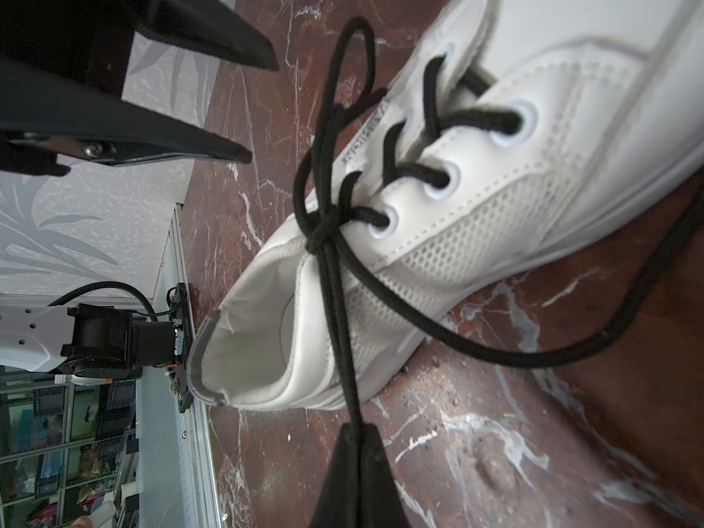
<question>Please report the left/right offset of the shoe from the gripper. (in cm) Digits only. Count right as positive.</question>
<answer>4.3</answer>
<question>Give me the side offset to the small knot, measured from the fingertips. (in cm) Digits only. Count right as positive.</question>
<answer>-0.6</answer>
<question>Lateral shift needed to align the end effector with the top eyelet at column 508, row 140? (in cm) Digits only. Count right as positive.</question>
<answer>3.6</answer>
<question>From the tips of the fingers, how far forward along the approach axis is the shoe? (in cm) Digits only.</question>
<answer>0.9</answer>
<question>Along the gripper's forward direction, how far do the fingertips have left to the small knot? (in cm) Digits only.</question>
<answer>1.9</answer>
<question>Estimate how much forward motion is left before the fingertips draw level with the top eyelet at column 508, row 140. (in cm) Digits only.</question>
<answer>1.1</answer>
